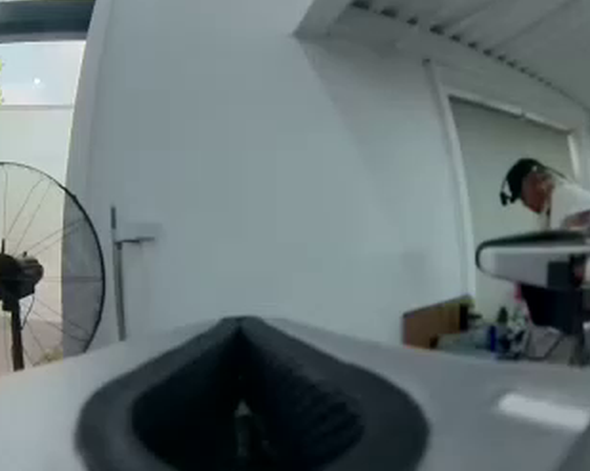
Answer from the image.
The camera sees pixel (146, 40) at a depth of 1.12 m.
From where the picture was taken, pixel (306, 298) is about 1.47 m away.
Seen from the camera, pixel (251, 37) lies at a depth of 1.37 m.
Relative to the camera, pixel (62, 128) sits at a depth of 1.21 m.
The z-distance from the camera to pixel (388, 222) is 1.70 m.
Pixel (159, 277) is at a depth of 1.17 m.
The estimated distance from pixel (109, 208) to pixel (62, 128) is 0.72 m.
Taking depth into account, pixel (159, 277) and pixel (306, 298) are 0.71 m apart.
